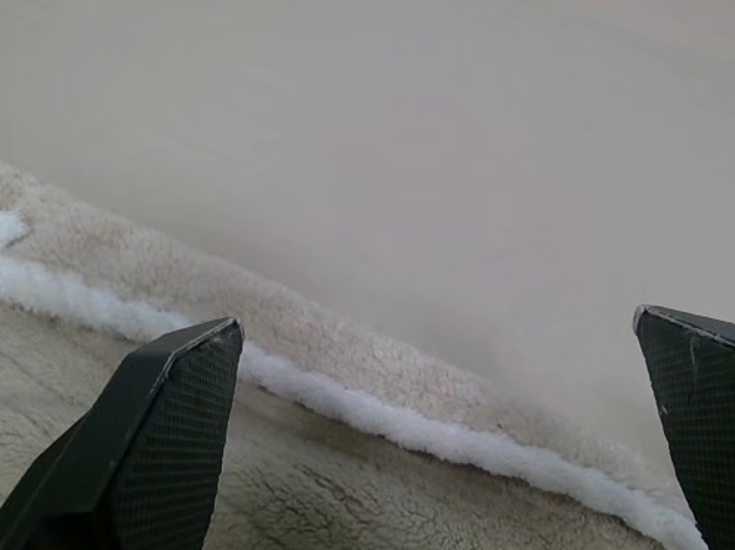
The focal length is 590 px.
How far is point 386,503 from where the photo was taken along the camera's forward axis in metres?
0.108

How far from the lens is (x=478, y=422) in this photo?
11.8 cm

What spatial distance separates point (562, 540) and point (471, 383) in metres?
0.036

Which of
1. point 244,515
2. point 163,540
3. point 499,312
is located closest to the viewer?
point 163,540

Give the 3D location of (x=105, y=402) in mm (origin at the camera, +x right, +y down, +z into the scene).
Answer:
(-30, 15, 67)

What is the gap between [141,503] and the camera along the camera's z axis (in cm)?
6.3

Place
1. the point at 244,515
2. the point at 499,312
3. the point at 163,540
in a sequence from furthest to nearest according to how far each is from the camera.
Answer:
the point at 499,312
the point at 244,515
the point at 163,540

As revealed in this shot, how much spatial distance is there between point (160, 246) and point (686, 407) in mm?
117

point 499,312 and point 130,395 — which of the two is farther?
point 499,312

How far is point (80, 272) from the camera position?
0.136 metres

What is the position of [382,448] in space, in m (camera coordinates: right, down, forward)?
(0.003, 0.035, 0.116)

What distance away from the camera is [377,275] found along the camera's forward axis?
0.530 feet

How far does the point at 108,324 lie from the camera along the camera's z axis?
5.09 inches

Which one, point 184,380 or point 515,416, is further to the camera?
point 515,416

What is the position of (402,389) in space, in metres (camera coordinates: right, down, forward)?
(0.008, 0.024, 0.123)

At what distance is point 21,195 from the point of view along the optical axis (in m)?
0.149

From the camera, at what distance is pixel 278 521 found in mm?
106

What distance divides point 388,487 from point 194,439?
0.046 meters

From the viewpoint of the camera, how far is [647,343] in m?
0.096

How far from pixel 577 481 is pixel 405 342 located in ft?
0.169

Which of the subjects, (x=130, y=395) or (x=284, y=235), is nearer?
(x=130, y=395)

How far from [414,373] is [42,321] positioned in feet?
0.275
